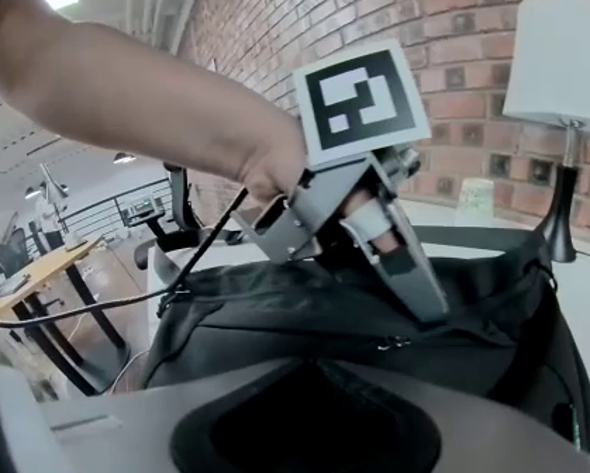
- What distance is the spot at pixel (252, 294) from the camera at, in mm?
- 187 millimetres
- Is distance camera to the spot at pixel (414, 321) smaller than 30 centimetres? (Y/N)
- Y
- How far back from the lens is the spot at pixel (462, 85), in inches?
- 12.4 inches
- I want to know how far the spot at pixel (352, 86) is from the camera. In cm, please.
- 9.9 centimetres
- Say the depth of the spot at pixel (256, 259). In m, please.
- 0.343 metres
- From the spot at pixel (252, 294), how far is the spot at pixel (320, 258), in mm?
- 73 millimetres
